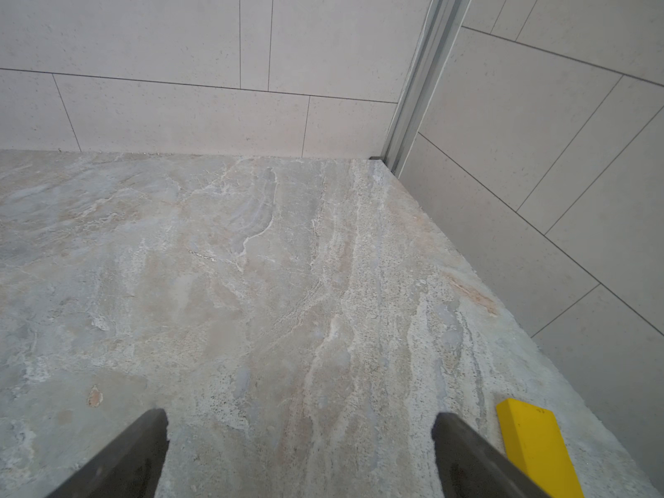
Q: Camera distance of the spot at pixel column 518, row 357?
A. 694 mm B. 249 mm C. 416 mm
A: B.
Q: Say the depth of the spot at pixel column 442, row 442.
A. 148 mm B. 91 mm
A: B.
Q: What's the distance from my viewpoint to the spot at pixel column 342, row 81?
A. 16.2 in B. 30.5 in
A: A.
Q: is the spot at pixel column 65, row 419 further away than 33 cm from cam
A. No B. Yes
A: A.
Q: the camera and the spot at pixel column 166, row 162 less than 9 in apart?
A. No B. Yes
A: A.
